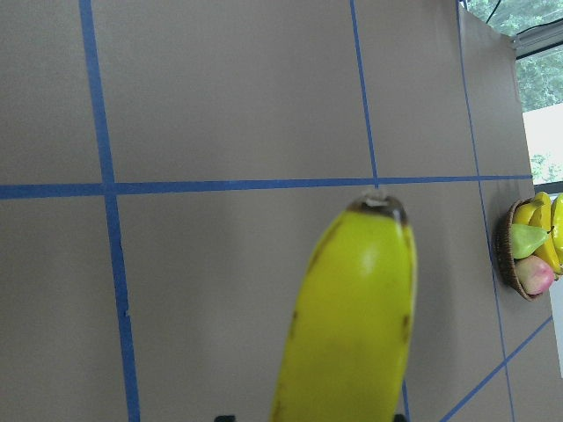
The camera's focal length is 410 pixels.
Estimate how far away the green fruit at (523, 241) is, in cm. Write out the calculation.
Actual size: about 6.8 cm
Endpoints: (511, 241), (545, 241)
Size in pixels = 545 - 511 = 34 px
Distance = focal length * actual size / size in pixels = 410 * 6.8 / 34 = 82.0 cm
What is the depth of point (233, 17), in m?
0.45
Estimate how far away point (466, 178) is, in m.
0.84
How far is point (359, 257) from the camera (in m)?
0.11
